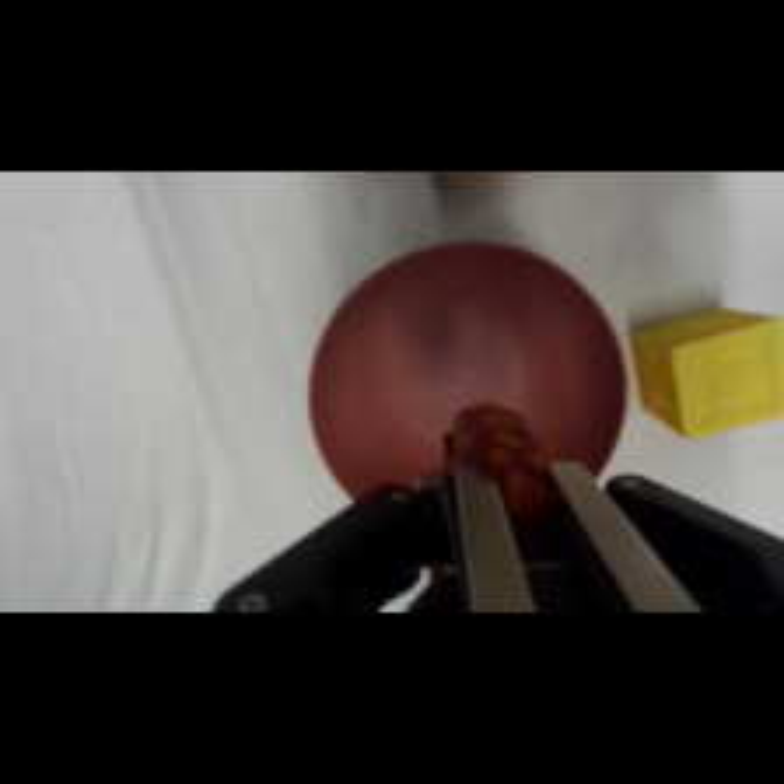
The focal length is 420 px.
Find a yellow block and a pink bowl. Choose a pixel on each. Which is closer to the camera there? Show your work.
Yellow block: pixel (715, 372), depth ≈ 23.1 cm
Pink bowl: pixel (442, 330), depth ≈ 27.7 cm
Comparison: 23.1 < 27.7
Closer: yellow block
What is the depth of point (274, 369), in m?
0.297
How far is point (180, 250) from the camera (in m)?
0.279
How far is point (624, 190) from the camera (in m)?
0.250
